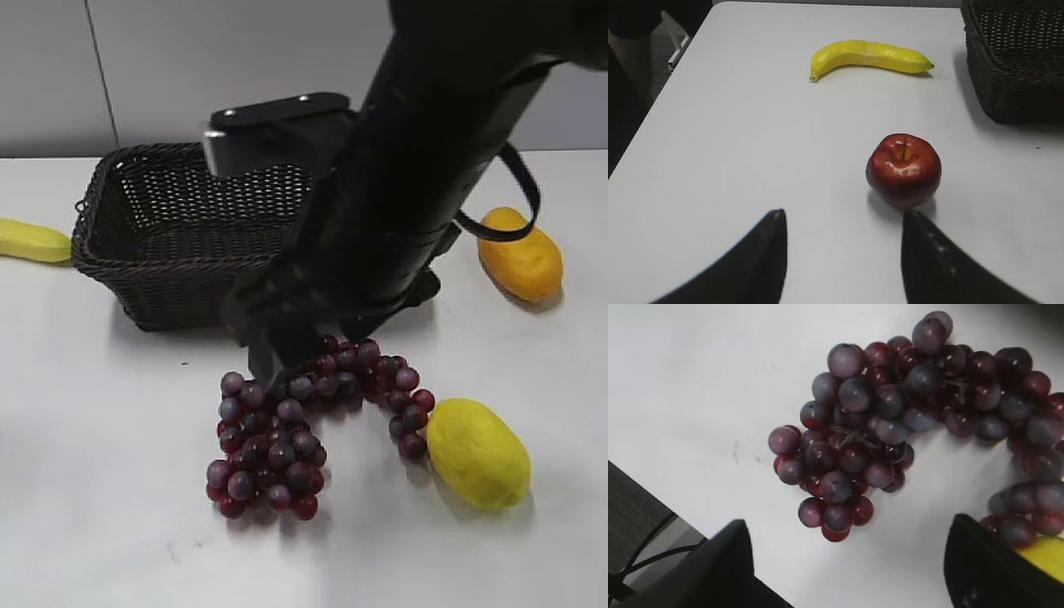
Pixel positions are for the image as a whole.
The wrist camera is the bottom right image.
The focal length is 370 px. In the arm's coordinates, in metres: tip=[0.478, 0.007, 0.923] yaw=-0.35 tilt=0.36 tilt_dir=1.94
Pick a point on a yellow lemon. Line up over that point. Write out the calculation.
Yellow lemon: at (1062, 564)
Spot straight below the gripper: (889, 486)
Gap right in the picture ≈ 0.089 m
Gap up in the picture ≈ -0.032 m
Picture right, in the arm's axes = (cos(yaw), sin(yaw)) = (cos(-0.35), sin(-0.35)) = (0.939, -0.343)
Picture up, in the arm's axes = (-sin(yaw), cos(yaw)) = (0.343, 0.939)
Move = gap right × picture right + gap up × picture up = 0.089 × (0.939, -0.343) + (-0.032) × (0.343, 0.939) = (0.073, -0.061) m
Goal = tip + move = (0.478, 0.007) + (0.073, -0.061) = (0.551, -0.054) m
Distance to move = √(0.073² + (-0.061)²) = 0.095 m
Lined up before the move (within 0.02 m)? 0.095 ≥ 0.02, so no
